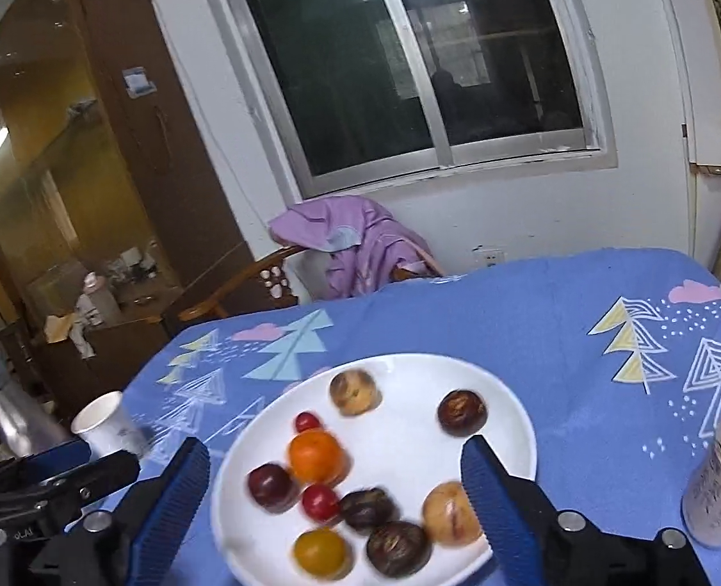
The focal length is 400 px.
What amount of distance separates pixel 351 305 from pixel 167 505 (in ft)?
1.601

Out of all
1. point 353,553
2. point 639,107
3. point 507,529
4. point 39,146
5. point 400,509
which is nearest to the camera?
point 507,529

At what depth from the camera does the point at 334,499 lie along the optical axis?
10.11 inches

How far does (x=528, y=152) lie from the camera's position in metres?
1.222

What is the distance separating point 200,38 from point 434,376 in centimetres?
144.0

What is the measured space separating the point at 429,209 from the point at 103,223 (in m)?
1.158

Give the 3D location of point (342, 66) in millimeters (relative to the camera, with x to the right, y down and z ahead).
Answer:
(-54, -832, 1276)

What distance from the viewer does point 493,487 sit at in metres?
0.091

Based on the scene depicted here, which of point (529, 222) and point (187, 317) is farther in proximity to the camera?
point (529, 222)

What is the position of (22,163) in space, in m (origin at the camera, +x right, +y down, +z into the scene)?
(-1.336, -0.580, 1.088)

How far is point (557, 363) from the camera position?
1.146ft

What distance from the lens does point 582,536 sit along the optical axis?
0.065m

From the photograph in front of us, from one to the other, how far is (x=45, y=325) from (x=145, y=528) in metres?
2.079

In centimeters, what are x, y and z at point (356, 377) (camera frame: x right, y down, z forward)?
(-0.4, 7.9, 36.6)

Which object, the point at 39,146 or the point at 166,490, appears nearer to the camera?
the point at 166,490

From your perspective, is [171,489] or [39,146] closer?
[171,489]

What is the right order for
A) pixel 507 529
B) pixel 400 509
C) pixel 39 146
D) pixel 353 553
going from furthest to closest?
pixel 39 146 > pixel 400 509 > pixel 353 553 > pixel 507 529

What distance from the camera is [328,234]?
112.0 centimetres

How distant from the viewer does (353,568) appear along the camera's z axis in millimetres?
223

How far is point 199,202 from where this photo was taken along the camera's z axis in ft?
4.248

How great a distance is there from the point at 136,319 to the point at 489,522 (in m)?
1.255

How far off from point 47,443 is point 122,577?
0.384m

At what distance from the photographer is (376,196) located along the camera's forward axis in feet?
4.481
